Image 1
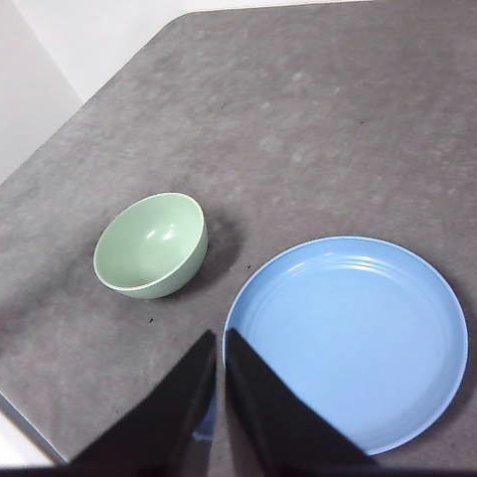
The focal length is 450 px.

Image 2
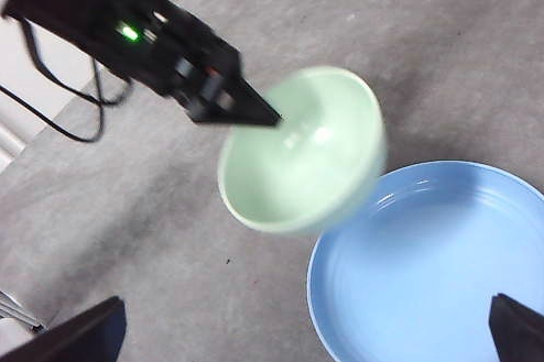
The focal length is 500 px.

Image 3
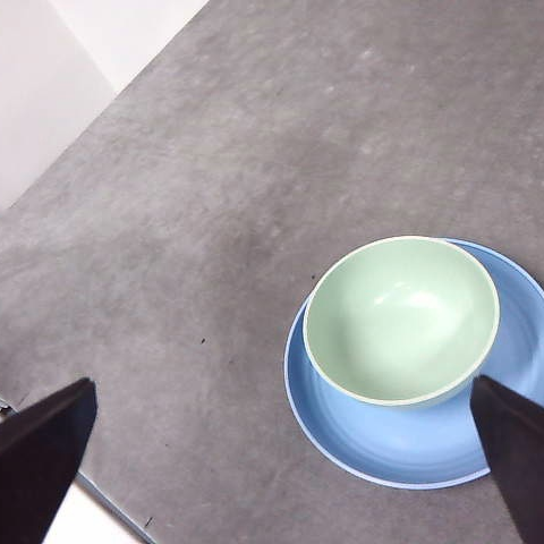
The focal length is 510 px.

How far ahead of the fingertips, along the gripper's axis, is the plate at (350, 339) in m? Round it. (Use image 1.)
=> About 0.23 m along the axis.
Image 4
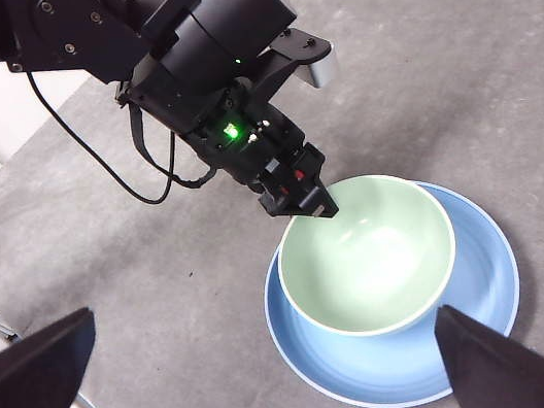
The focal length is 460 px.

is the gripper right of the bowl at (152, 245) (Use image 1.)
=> Yes.
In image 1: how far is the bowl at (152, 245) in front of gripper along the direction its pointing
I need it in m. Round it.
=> 0.41 m forward.
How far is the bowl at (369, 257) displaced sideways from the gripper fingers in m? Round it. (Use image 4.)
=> Should be 0.09 m to the right.
